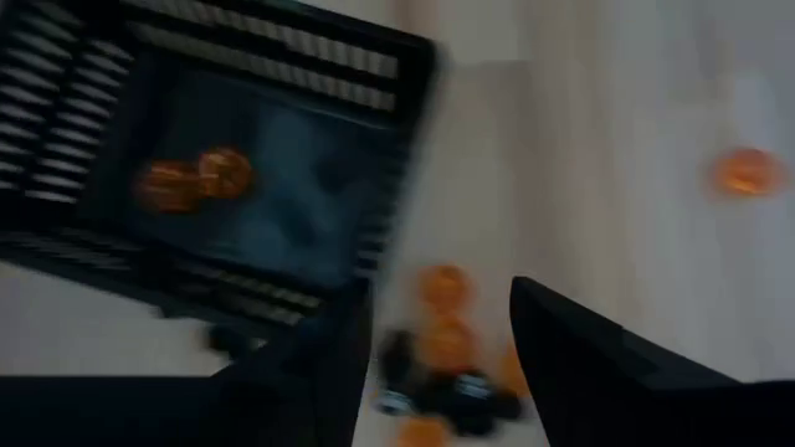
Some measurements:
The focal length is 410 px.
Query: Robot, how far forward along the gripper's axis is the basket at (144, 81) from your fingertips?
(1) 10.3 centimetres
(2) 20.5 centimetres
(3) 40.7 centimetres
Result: (1)
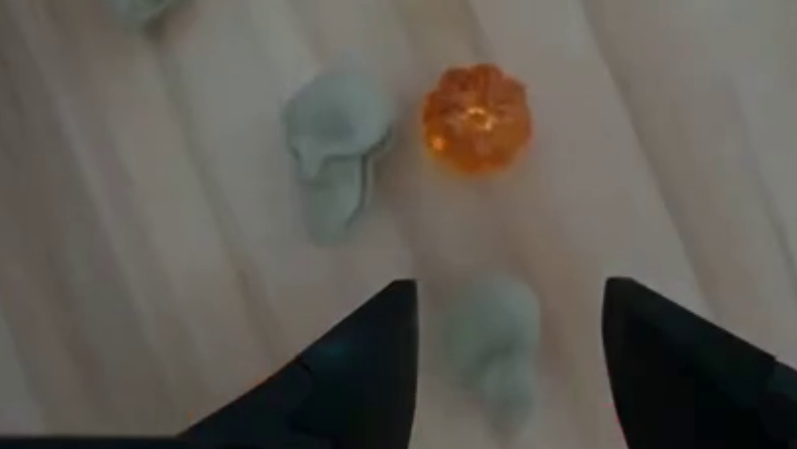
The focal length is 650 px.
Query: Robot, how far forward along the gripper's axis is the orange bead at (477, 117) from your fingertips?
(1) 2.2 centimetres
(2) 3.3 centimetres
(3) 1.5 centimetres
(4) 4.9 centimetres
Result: (2)
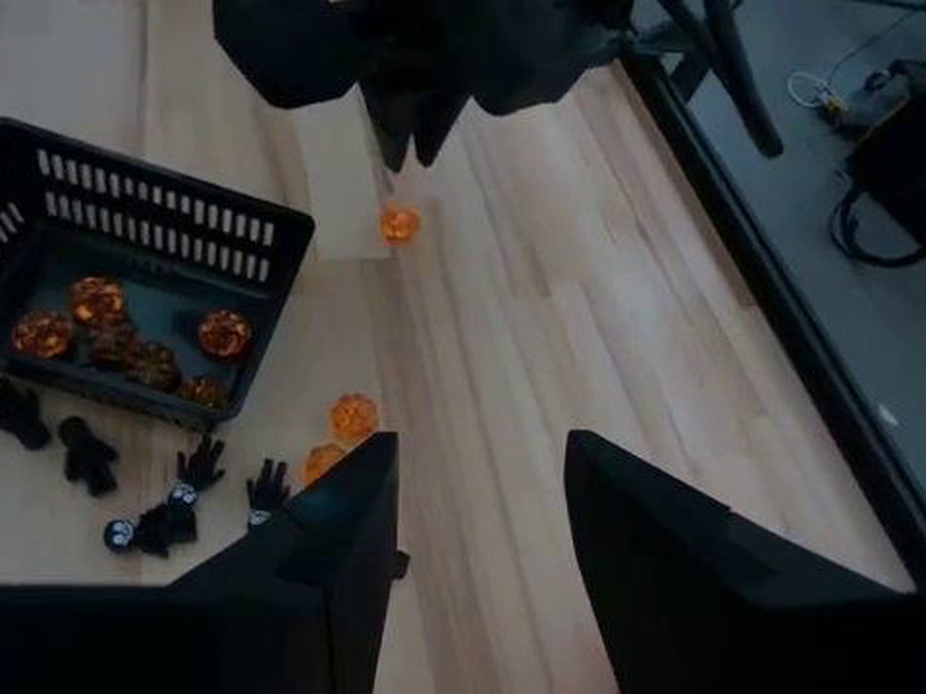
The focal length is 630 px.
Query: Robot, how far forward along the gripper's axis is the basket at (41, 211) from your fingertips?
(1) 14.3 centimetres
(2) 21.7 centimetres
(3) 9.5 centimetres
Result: (2)
